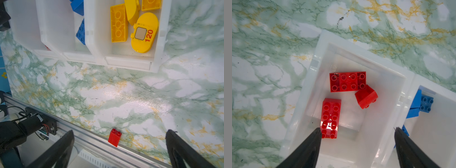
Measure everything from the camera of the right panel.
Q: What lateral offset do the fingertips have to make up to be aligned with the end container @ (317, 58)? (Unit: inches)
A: left: 1.6
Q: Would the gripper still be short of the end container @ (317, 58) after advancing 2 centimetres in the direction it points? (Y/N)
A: Y
